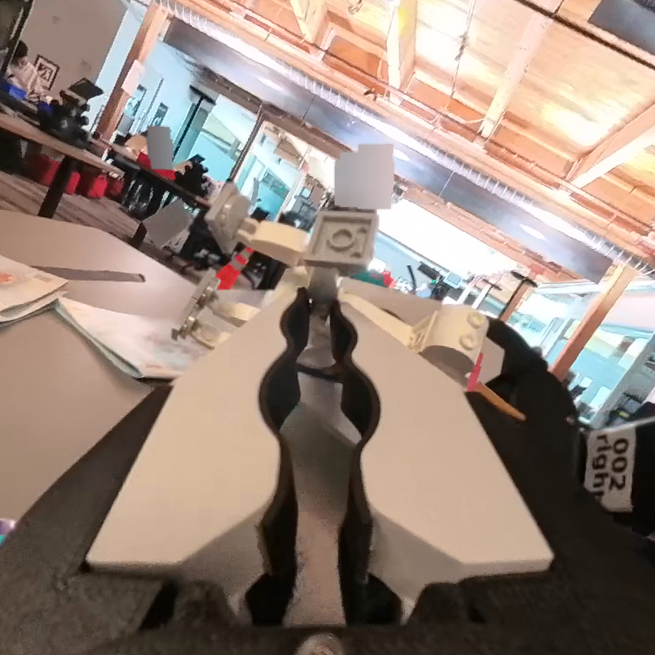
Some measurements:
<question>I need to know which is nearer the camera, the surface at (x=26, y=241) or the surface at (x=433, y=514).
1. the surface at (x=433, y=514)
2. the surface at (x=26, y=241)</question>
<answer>1</answer>
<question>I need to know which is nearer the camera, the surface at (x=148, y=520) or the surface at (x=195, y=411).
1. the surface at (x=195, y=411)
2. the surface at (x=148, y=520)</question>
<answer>2</answer>
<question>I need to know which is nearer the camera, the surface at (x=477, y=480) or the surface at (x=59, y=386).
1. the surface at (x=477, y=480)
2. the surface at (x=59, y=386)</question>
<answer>1</answer>
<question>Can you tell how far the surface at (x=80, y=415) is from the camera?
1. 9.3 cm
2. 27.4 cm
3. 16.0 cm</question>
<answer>2</answer>
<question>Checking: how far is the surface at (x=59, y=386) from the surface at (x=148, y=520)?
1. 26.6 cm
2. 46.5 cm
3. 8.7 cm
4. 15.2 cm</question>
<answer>1</answer>
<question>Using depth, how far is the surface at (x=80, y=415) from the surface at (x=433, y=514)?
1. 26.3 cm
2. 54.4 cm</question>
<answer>1</answer>
